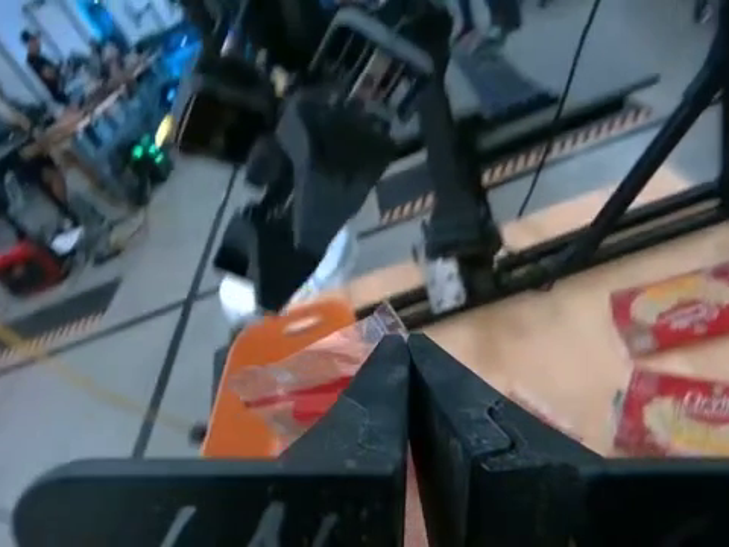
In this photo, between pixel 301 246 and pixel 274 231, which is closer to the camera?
pixel 301 246

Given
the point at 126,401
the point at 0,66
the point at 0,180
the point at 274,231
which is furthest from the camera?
the point at 0,66

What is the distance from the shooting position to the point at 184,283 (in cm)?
301.7

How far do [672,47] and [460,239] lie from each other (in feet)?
10.36

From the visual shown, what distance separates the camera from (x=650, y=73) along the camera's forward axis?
0.92 m

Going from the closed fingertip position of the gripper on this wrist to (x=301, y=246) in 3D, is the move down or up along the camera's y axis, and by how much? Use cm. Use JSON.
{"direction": "up", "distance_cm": 3.1}

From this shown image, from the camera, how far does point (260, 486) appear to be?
35mm

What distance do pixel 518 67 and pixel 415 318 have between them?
0.71 metres

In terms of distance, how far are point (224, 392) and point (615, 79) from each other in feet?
2.98

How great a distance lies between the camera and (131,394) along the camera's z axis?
234.8 centimetres

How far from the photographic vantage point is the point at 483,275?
0.72 m

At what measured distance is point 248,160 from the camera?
0.29 meters

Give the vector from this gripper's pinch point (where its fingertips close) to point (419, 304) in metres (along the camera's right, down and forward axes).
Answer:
(0.076, 0.029, 0.663)

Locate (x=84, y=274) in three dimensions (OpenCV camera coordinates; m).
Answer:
(-2.183, 0.007, 3.806)

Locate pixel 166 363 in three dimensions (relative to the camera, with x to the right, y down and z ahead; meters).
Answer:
(-0.985, 0.449, 2.432)

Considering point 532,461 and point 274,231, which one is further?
point 274,231

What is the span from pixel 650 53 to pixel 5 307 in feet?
16.35

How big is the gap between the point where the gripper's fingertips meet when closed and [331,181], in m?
0.14

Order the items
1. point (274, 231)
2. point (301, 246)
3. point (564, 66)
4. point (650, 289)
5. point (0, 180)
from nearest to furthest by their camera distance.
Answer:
1. point (301, 246)
2. point (274, 231)
3. point (650, 289)
4. point (564, 66)
5. point (0, 180)

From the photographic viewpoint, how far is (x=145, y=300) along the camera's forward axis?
3.06 meters

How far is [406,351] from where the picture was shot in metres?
0.10

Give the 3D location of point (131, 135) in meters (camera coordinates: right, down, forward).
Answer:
(-2.232, -1.314, 4.690)

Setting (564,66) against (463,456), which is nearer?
(463,456)

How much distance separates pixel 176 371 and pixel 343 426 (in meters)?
2.49

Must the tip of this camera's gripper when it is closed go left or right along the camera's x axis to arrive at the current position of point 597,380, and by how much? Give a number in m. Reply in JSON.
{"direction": "right", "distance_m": 0.262}

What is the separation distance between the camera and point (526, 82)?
3.430 feet

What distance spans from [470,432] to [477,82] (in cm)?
120.2
